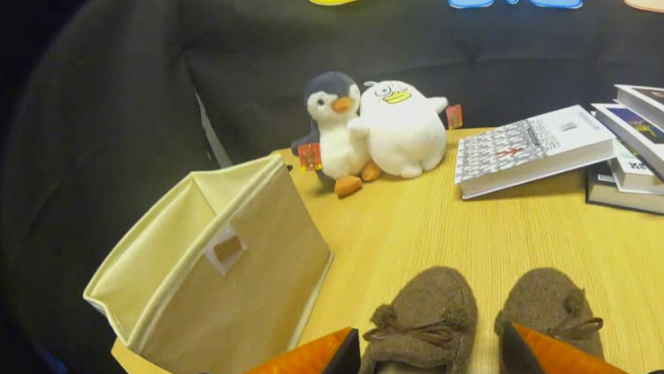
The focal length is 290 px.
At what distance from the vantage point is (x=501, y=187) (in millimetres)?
370

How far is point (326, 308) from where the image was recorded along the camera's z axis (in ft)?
1.126

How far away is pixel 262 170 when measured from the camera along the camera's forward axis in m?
0.308

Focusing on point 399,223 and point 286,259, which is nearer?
point 286,259

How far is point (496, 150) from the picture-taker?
412 millimetres

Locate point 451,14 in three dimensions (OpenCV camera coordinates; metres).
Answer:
(0.253, -0.522, 0.598)

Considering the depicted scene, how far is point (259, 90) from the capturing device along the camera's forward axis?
93.5cm

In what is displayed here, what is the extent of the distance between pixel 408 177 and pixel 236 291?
37.6cm

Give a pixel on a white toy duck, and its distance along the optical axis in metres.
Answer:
[401,129], 0.478 metres

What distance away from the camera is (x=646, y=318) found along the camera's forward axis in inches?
5.12

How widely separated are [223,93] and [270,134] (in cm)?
26.9

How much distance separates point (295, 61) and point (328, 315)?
2.633 ft

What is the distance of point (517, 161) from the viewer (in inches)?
13.64

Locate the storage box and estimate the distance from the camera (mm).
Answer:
(225, 269), 241 mm

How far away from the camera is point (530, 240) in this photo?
11.43 inches

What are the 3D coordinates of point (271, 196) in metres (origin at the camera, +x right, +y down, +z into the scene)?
(-0.065, 0.011, 0.313)

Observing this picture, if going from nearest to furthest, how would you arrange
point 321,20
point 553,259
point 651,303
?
point 651,303
point 553,259
point 321,20

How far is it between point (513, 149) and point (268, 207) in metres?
0.358

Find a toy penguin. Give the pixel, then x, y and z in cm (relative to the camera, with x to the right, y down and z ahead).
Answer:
(336, 134), at (0.4, -10.4, 51.4)
